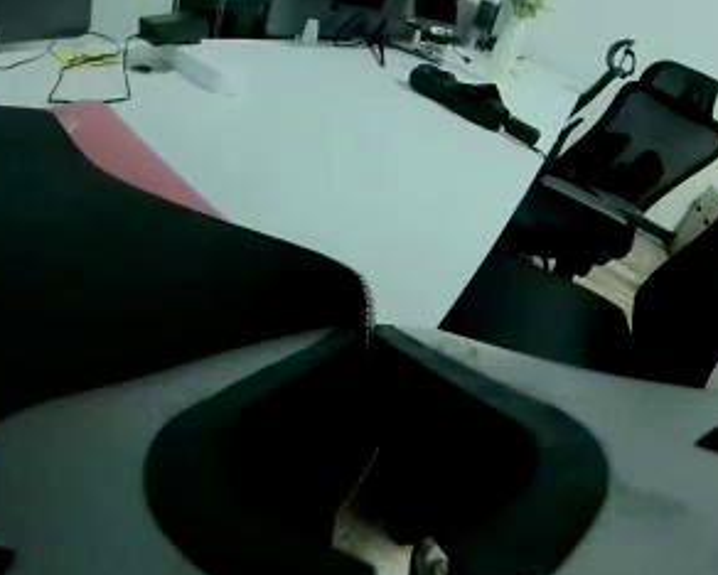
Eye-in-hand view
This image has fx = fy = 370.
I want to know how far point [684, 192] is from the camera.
226.0 cm
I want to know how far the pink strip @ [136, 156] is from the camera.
28.2 cm
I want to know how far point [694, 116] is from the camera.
97.6 cm
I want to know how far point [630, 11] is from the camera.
162.5 cm
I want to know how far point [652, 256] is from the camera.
233.0 cm
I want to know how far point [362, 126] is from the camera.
46.7 cm
